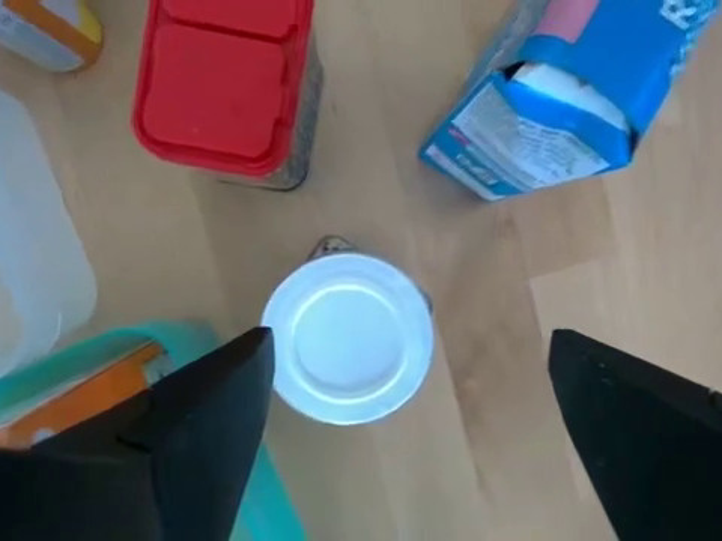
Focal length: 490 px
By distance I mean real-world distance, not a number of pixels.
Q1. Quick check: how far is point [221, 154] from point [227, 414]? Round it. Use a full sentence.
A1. Taking depth into account, point [221, 154] and point [227, 414] are 0.09 metres apart.

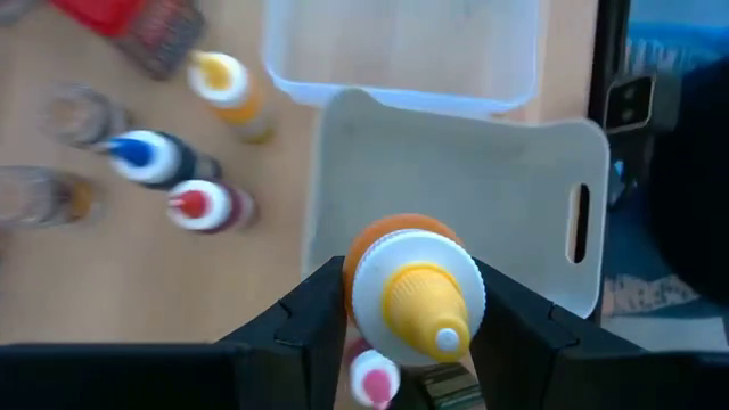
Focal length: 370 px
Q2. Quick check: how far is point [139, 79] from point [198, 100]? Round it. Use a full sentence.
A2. Taking depth into account, point [139, 79] and point [198, 100] are 0.05 metres apart.

